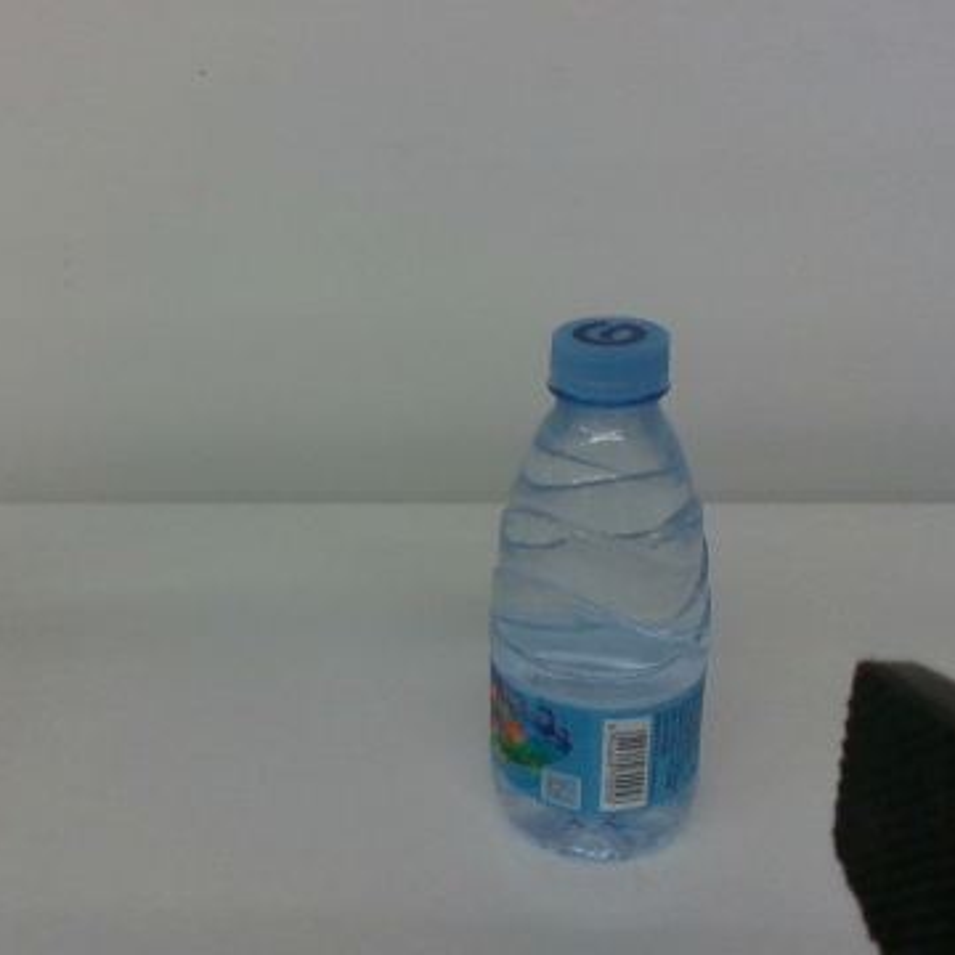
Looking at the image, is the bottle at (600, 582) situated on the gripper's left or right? Right.
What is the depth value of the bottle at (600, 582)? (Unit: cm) 33.4 centimeters.
